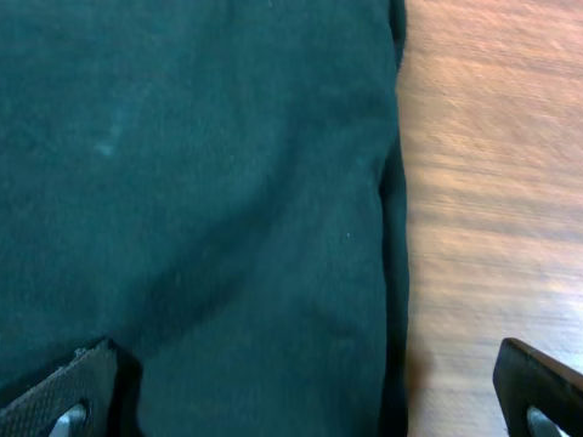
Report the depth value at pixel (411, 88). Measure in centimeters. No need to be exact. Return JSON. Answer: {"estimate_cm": 14}
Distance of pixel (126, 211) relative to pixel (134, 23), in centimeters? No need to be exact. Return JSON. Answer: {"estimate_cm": 7}
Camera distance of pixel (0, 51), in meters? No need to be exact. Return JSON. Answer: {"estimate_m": 0.13}
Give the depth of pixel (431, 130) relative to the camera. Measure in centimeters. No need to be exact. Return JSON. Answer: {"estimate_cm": 14}
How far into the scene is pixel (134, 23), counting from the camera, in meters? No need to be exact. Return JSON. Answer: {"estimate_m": 0.14}
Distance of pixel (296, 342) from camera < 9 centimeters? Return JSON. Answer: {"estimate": false}
